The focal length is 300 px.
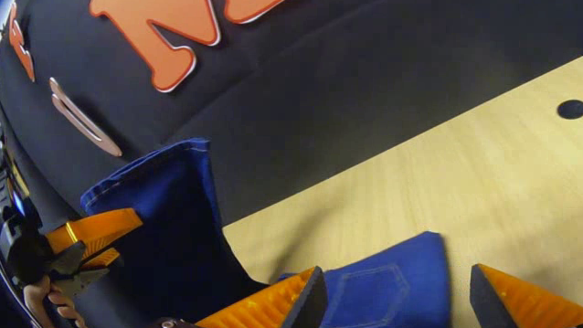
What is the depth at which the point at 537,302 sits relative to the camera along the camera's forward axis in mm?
74

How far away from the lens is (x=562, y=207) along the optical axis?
22.3 cm

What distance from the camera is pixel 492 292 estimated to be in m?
0.10

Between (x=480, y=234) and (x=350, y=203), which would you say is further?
(x=350, y=203)

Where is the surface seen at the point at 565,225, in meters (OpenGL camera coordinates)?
(0.288, -0.086, -0.209)

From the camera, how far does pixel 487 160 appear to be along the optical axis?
35.7 centimetres

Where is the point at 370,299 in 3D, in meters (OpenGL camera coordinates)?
(0.078, -0.176, -0.294)

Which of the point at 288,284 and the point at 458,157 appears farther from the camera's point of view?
the point at 458,157

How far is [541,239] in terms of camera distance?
224 mm

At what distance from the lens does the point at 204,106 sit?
538 mm

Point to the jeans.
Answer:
(387,316)

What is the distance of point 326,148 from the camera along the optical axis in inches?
22.27

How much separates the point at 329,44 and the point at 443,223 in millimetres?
344

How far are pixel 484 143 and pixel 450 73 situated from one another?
0.484ft

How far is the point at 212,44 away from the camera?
443mm

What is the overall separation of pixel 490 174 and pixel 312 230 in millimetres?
336

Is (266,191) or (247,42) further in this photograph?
(266,191)

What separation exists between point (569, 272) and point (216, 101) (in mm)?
598
